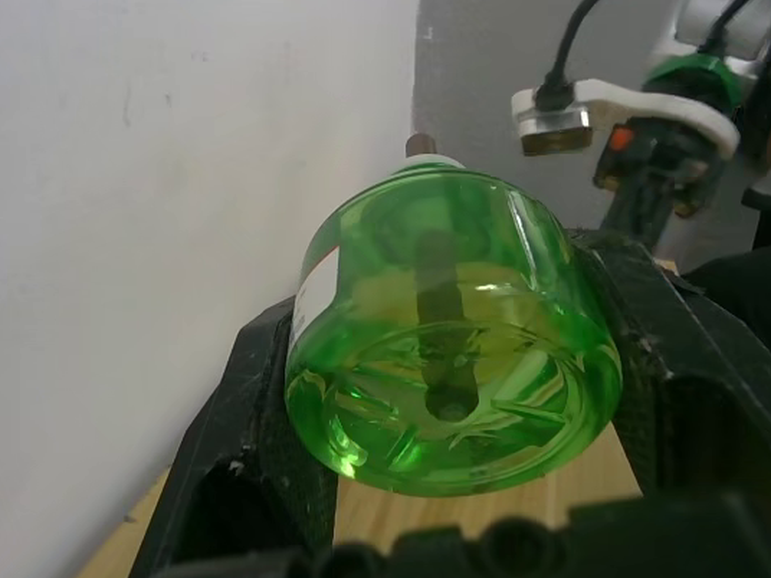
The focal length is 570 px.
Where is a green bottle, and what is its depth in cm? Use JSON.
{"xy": [453, 368], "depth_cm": 7.2}
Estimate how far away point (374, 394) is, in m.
0.073
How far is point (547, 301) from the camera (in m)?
0.068
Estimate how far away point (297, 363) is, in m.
0.070
